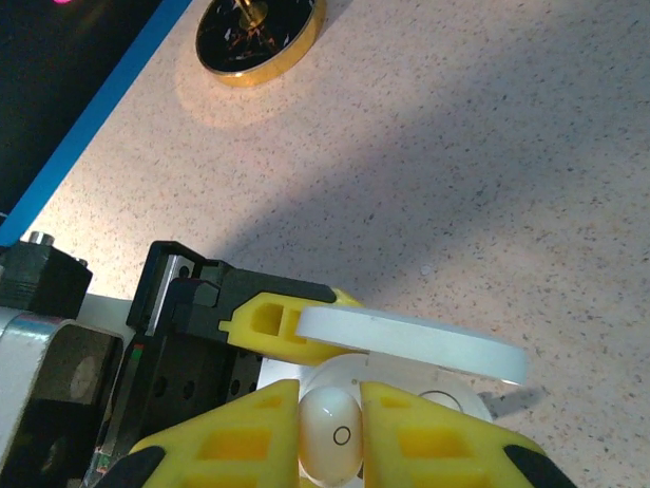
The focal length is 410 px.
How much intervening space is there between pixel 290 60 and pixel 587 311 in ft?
1.148

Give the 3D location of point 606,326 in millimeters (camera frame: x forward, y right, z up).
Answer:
(256, 177, -52)

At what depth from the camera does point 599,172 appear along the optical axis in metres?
0.286

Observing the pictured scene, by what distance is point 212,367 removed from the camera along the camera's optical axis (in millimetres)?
163

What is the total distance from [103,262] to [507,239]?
15.94 inches

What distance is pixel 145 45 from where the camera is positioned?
56.2 centimetres

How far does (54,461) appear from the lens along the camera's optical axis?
0.301 feet

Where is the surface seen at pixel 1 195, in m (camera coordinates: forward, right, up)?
(0.555, -0.438, 0.065)

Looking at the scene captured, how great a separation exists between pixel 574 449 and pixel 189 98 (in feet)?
1.595

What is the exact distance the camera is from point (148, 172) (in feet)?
1.536

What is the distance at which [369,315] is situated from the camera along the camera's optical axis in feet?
0.315

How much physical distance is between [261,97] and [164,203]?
0.153m

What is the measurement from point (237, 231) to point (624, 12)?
0.361 m

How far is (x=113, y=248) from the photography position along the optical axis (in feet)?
1.481

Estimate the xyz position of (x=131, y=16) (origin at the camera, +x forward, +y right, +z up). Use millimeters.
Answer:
(572, -269, 316)

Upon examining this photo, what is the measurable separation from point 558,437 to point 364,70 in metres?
0.336

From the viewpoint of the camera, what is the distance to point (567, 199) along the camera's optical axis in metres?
0.289

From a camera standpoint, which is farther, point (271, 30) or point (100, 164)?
point (100, 164)

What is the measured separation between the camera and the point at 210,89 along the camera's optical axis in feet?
1.549

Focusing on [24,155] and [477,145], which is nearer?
[477,145]

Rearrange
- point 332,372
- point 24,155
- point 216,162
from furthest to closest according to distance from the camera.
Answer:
point 24,155 > point 216,162 > point 332,372

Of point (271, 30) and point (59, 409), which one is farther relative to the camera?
point (271, 30)

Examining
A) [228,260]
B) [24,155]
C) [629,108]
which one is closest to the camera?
[629,108]
